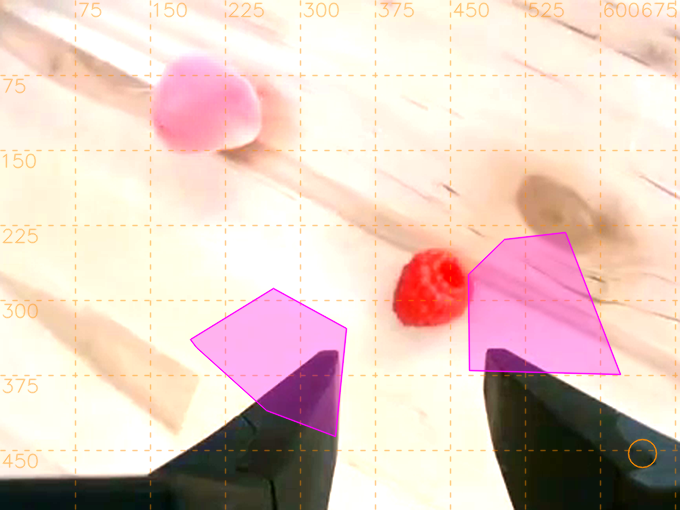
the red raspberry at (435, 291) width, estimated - 24 mm
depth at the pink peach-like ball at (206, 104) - 153 mm
